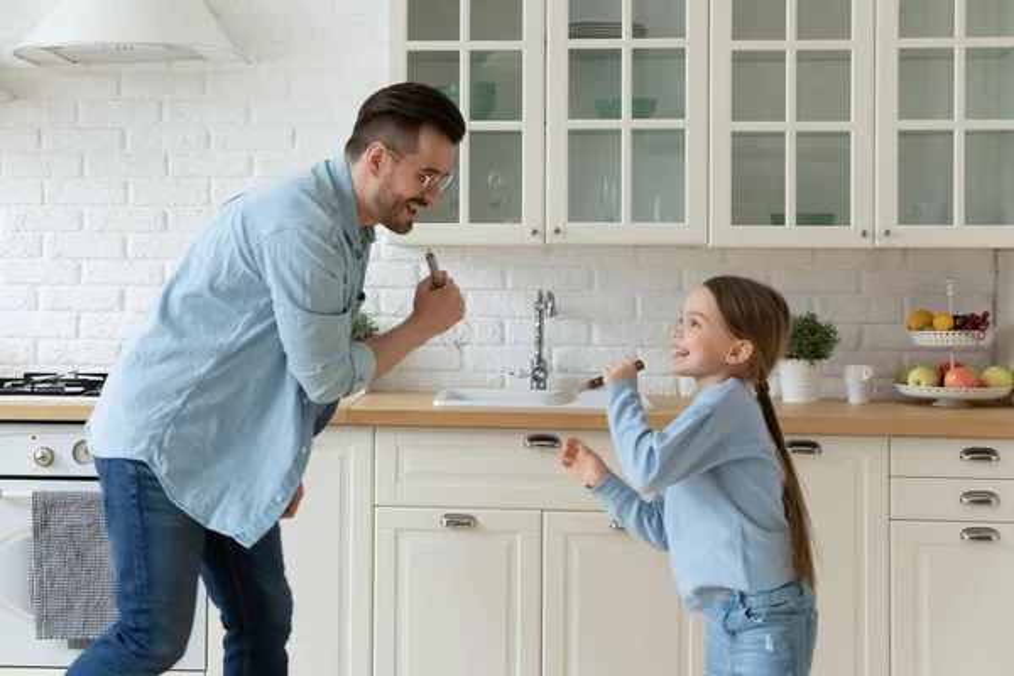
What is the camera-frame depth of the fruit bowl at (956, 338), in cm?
332.2
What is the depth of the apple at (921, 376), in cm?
329.7
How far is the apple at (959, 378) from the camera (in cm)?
323.0
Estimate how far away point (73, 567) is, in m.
3.021
